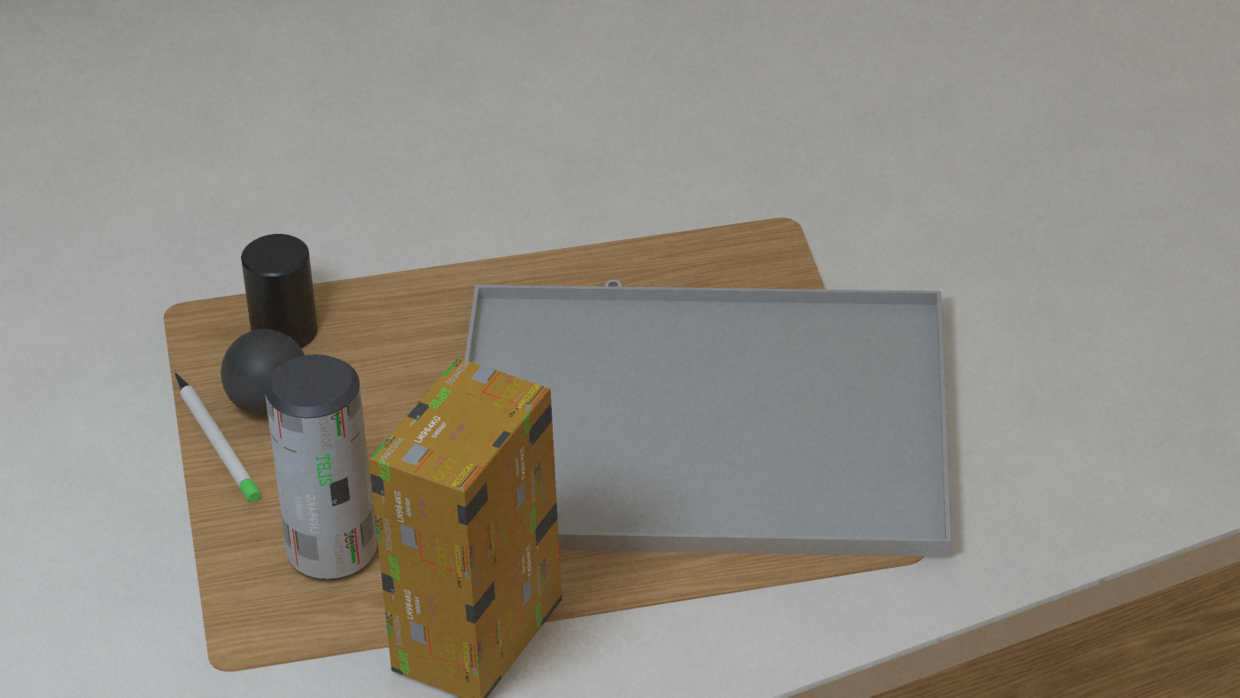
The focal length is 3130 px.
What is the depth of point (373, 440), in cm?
191.2
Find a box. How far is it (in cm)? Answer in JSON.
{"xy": [468, 528], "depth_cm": 165.4}
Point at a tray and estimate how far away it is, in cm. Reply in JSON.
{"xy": [734, 414], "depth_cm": 191.7}
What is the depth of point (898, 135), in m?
2.139
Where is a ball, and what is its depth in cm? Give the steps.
Position in the image: (255, 367)
Opposite edges: (235, 404), (278, 331)
Size in the image = √((278 - 235)² + (404 - 331)²) = 85 px
Physical size ≈ 5.1 cm
Depth = focal length × physical size / size in the image = 3130 × 5.1 / 85 = 187.8 cm
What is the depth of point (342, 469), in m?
1.765
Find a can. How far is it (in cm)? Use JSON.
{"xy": [321, 466], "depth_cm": 175.8}
